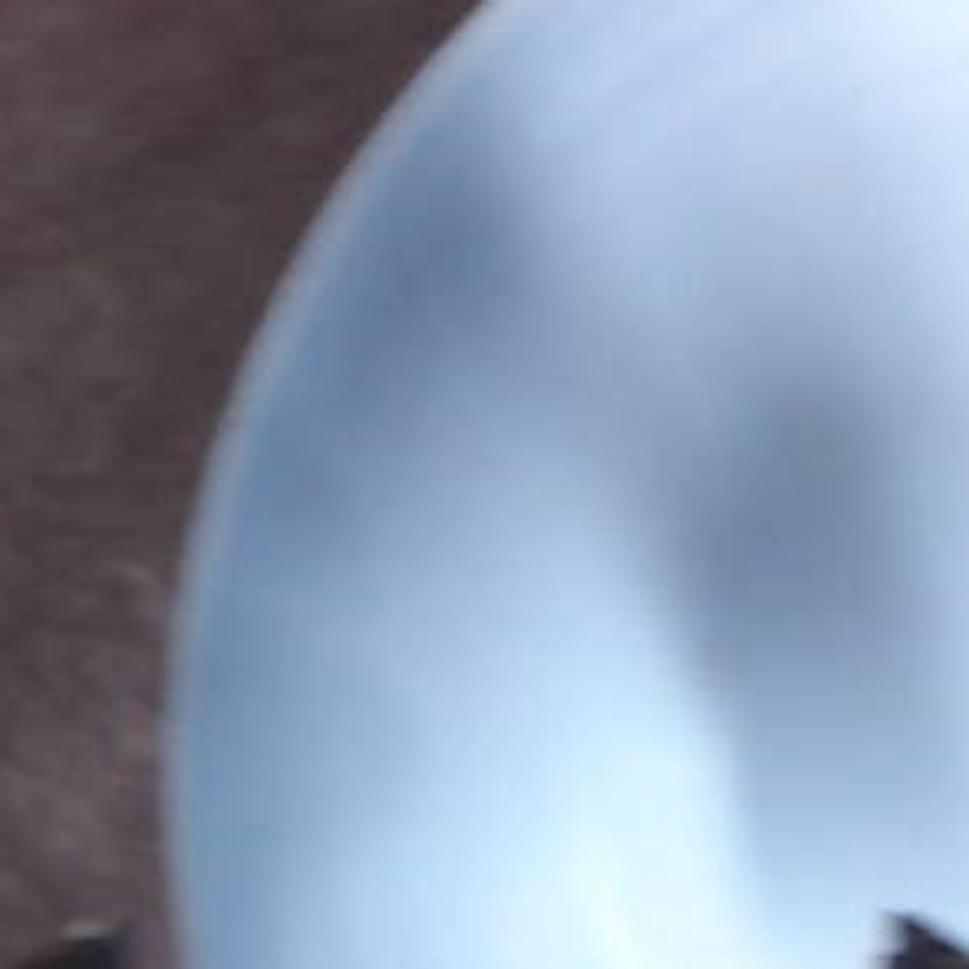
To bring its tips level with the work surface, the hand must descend 0.047 m.
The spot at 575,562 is 0.000 m above the work surface.
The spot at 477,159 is 0.018 m above the work surface.
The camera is 0.177 m above the work surface.
